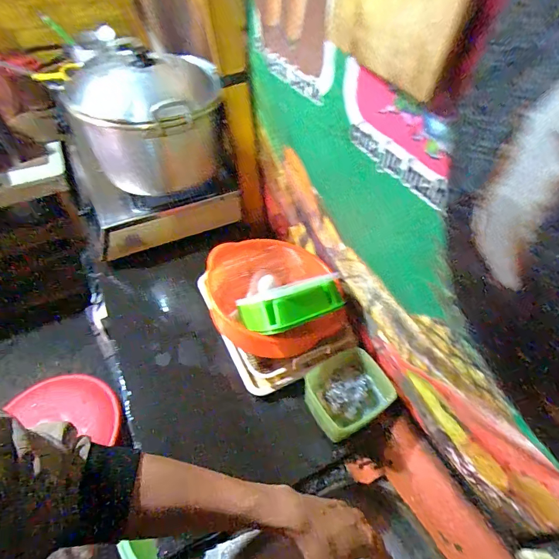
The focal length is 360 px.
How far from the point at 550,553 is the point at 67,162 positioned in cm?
166.9

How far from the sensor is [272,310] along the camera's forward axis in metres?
0.591

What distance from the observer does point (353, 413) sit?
61.5 centimetres

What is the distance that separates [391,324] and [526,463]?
230 mm

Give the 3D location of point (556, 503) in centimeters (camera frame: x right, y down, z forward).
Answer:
(32.7, 26.4, 41.9)

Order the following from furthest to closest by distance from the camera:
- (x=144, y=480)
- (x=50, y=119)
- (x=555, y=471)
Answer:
(x=50, y=119) > (x=555, y=471) > (x=144, y=480)

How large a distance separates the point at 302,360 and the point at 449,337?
0.293m

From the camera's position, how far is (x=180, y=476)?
0.374 meters

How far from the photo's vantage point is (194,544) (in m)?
0.533

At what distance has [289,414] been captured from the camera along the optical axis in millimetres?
673

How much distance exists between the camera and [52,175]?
1302mm

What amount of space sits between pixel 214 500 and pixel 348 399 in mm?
319

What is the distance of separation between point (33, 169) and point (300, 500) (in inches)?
57.70

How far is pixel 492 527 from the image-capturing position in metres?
0.520

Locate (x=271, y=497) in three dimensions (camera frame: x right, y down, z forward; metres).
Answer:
(-0.009, 0.235, 0.383)

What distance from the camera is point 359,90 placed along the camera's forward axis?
415mm

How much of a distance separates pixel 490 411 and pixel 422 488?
230 mm

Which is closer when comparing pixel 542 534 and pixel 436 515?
pixel 542 534

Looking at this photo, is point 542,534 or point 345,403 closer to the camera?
point 542,534

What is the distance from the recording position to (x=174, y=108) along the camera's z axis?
642 millimetres

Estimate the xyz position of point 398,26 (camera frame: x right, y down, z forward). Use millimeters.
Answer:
(99, -211, 295)

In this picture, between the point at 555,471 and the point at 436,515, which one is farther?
the point at 436,515

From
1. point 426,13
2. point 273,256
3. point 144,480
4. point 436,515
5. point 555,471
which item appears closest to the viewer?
point 426,13
